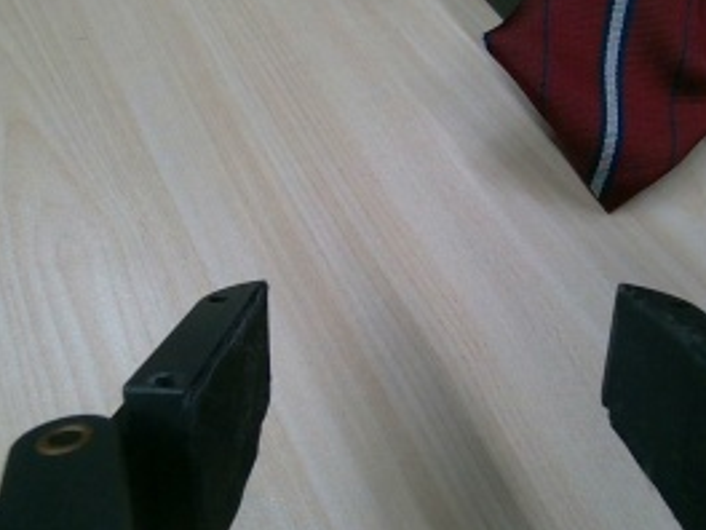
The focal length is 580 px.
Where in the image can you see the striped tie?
(672, 65)

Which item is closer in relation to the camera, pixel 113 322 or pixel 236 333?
pixel 236 333

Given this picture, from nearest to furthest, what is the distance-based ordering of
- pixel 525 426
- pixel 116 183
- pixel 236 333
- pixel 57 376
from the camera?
pixel 236 333
pixel 525 426
pixel 57 376
pixel 116 183

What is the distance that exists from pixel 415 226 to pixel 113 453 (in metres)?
0.121

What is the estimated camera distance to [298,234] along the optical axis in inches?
6.92

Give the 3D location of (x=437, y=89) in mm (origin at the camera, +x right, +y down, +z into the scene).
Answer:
(27, -57, 189)

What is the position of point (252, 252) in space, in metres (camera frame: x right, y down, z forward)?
(-0.030, -0.004, 0.175)

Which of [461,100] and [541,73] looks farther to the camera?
[461,100]

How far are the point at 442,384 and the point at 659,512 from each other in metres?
0.061

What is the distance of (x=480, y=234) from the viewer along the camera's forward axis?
0.169 meters

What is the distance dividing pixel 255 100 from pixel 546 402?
0.131m

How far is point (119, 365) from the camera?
167 millimetres

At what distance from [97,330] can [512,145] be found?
0.445ft

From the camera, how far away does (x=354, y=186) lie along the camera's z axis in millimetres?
179

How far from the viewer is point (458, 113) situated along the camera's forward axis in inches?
7.26

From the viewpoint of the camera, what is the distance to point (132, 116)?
19.9 centimetres

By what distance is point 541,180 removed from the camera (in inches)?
6.80

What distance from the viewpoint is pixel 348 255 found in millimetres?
171
